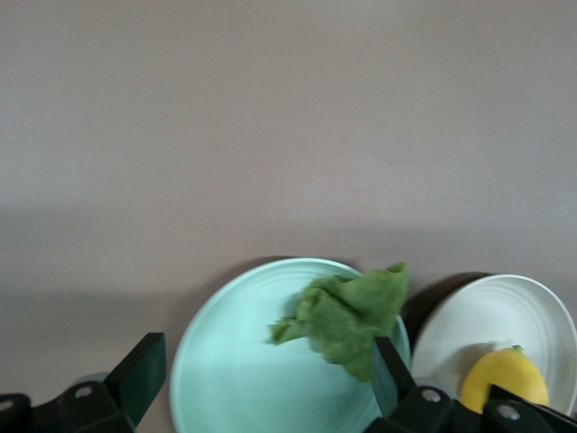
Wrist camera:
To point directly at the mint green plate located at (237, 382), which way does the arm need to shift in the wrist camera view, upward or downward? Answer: down
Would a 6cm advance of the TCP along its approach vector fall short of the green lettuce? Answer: yes
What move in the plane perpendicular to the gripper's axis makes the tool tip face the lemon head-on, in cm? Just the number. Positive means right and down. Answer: 21.5, 9.3
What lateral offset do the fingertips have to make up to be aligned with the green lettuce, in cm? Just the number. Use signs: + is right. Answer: 5.1
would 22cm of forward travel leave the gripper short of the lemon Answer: no
